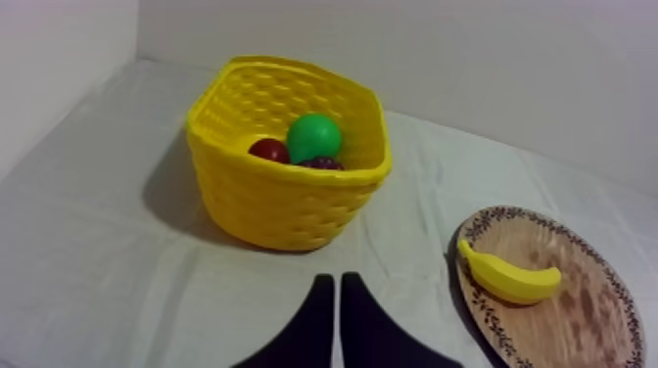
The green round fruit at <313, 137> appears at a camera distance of 16.8 in.
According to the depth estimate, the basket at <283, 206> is 11.9 in from the camera.
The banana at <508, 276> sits 13.7 in from the camera.
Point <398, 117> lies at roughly 26.3 in from the camera.
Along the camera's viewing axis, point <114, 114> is 19.3 in out.
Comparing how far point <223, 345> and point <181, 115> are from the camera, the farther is point <181, 115>.
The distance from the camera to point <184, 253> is 13.1 in.
